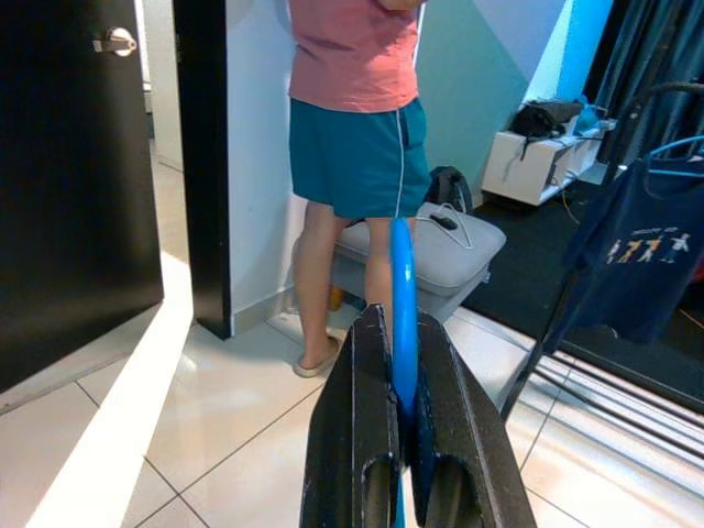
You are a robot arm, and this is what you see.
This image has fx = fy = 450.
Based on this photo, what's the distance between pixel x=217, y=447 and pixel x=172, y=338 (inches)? 16.0
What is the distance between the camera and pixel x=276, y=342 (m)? 1.325
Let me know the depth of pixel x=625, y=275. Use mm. 977
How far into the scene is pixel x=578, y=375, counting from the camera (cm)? 134.9
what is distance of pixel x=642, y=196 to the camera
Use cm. 84.8
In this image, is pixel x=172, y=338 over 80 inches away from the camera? no
